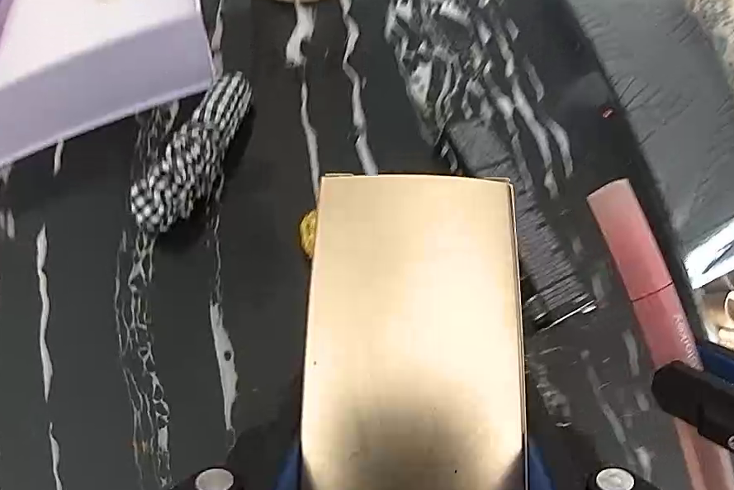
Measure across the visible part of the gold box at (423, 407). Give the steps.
True size ≈ 4.4 cm
Edges: (302, 405), (525, 410)
Size in the image = √((525 - 302)² + (410 - 405)²) = 223 px
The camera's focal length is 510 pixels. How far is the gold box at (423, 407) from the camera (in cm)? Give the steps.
Distance = focal length × true size / size in the image = 510 × 4.4 / 223 = 10.1 cm
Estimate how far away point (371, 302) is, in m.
0.102
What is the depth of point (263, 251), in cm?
24.2
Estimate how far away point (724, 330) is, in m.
1.054
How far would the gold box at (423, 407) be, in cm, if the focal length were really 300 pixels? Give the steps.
Distance = focal length × true size / size in the image = 300 × 4.4 / 223 = 5.9 cm
